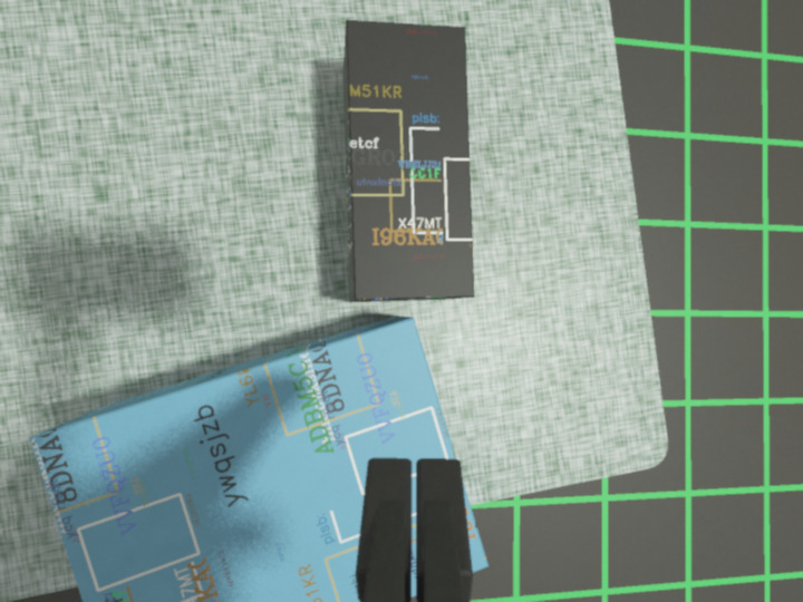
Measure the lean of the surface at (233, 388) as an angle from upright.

about 90 deg

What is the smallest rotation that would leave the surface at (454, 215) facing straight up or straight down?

about 0 deg

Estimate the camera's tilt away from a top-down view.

about 9 deg

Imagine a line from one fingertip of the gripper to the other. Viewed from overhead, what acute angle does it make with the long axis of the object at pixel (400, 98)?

about 88 deg

